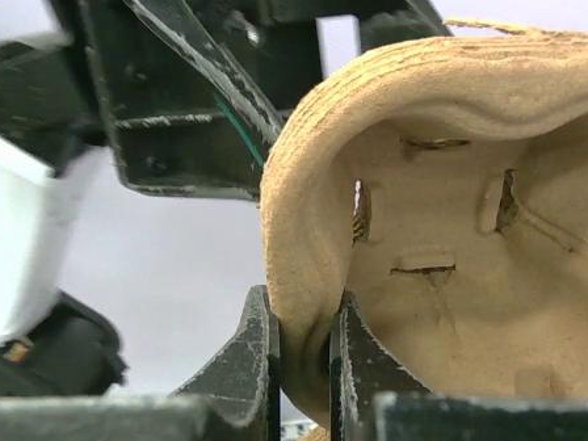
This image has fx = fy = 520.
### Less than 30 inches between the lens and point <45, 223>? Answer yes or no.
Yes

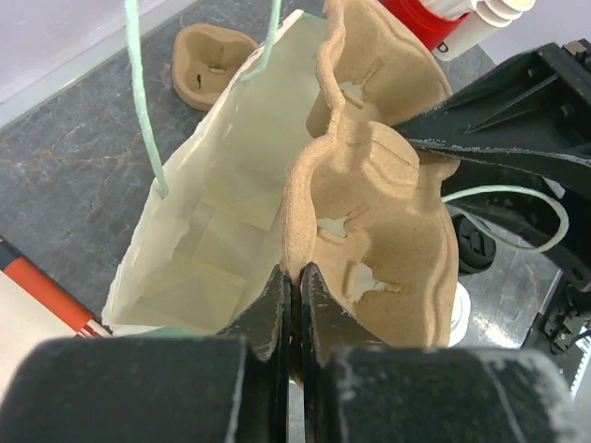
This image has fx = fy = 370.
### Less than 9 inches between the lens and point <577, 332>? Answer yes or no.
No

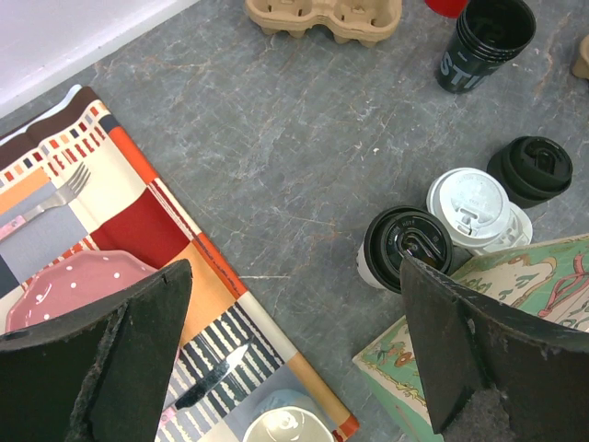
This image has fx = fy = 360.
### Less than 1.7 inches between the lens and point <49, 356>? Answer yes or no.
No

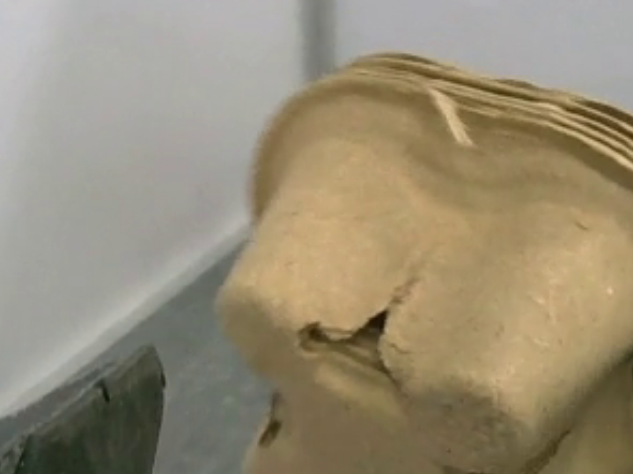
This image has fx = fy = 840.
### Less than 3 inches between the lens and point <127, 397>? Answer yes or no.
No

